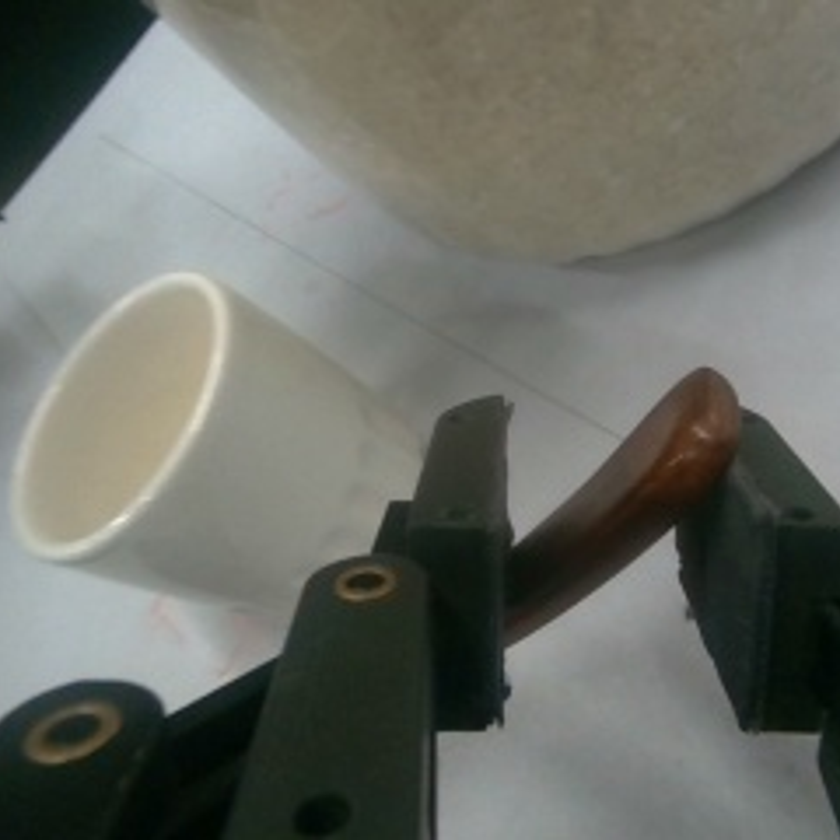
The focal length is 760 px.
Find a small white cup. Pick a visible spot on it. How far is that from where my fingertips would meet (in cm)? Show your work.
Where the fingertips would meet: at (587, 463), depth ≈ 11.2 cm
Small white cup: at (215, 463), depth ≈ 13.6 cm
Forward = object depth - fingertip depth = 13.6 - 11.2 = 2.4 cm
Right of the fingertips ≈ -6.5 cm
Down from the fingertips ≈ 0.2 cm
Straight-line distance = √(forward² + right² + down²) = √(2.4² + (-6.5)² + 0.2²) = 6.9 cm
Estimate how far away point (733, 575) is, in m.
0.081
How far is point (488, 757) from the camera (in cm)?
15.4
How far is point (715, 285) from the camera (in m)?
0.174
